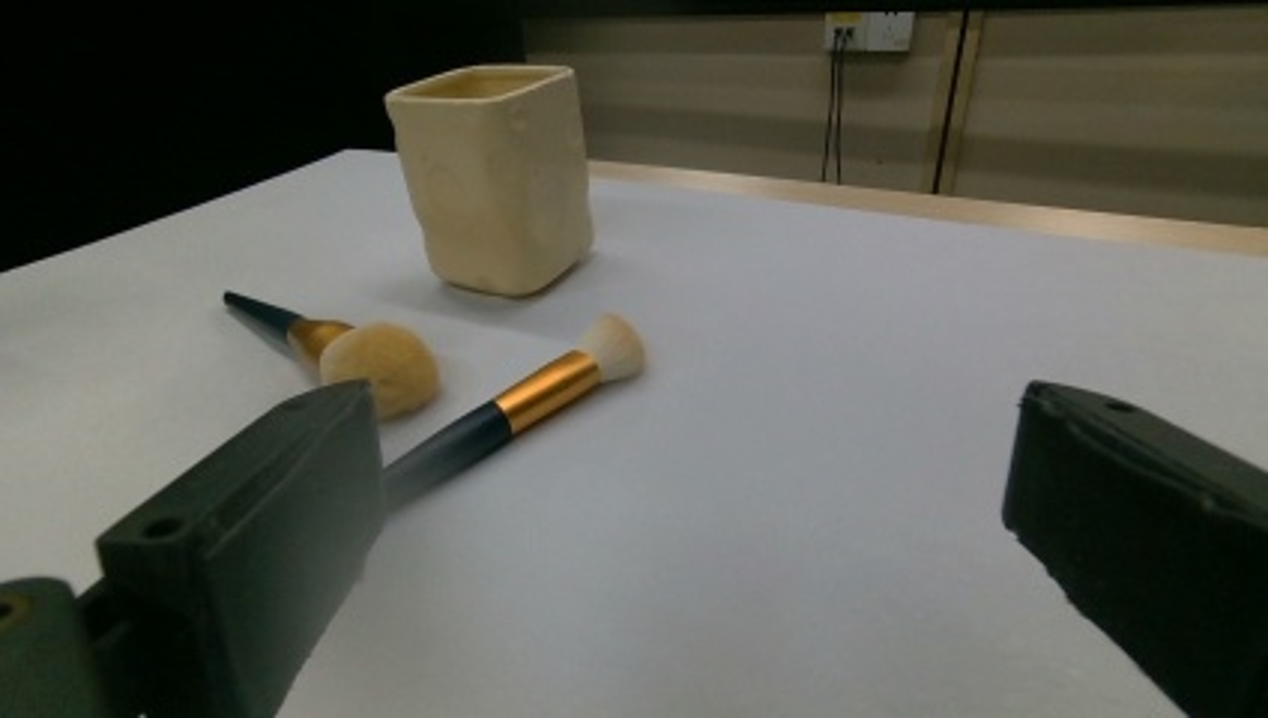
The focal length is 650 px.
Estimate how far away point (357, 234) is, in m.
0.47
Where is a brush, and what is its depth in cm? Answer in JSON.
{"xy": [605, 360], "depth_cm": 28.0}
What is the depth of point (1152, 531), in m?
0.06
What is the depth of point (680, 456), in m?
0.25
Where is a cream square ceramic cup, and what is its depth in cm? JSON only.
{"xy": [485, 118], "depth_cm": 30.3}
